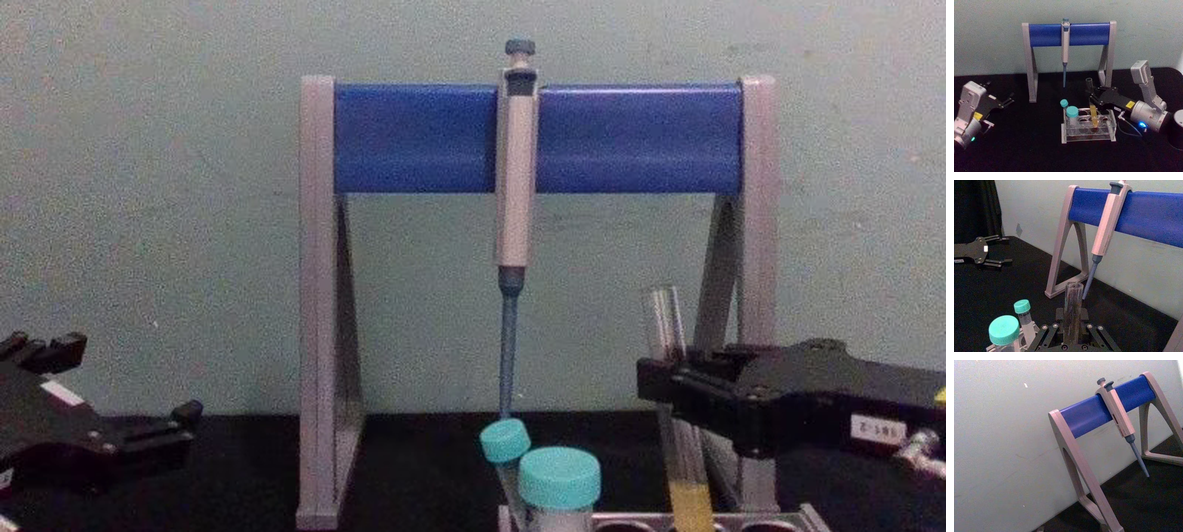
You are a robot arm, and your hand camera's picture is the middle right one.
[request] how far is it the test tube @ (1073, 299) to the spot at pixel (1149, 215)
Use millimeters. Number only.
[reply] 185
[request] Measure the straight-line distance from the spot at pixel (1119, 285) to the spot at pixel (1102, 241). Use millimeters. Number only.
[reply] 239
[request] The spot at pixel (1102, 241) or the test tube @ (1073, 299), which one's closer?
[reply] test tube @ (1073, 299)
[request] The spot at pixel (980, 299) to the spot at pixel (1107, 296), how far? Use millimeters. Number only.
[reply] 339
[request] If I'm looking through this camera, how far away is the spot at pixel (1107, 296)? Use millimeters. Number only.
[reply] 434
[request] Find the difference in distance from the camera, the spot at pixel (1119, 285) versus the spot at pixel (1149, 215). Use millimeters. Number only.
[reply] 225
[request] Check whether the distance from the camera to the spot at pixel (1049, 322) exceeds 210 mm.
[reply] yes
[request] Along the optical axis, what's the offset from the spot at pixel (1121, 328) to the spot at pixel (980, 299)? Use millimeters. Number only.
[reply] 60
